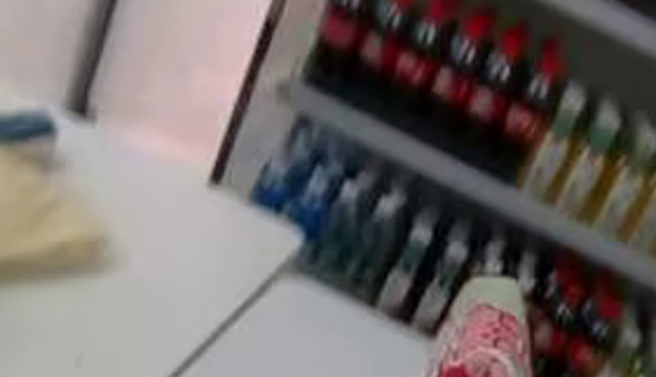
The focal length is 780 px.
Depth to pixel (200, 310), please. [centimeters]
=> 53.1 centimetres
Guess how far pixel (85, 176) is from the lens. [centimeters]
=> 63.8 centimetres
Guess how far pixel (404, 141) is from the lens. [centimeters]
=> 136.3 centimetres
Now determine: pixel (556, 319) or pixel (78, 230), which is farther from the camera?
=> pixel (556, 319)
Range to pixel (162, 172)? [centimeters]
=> 70.0 centimetres
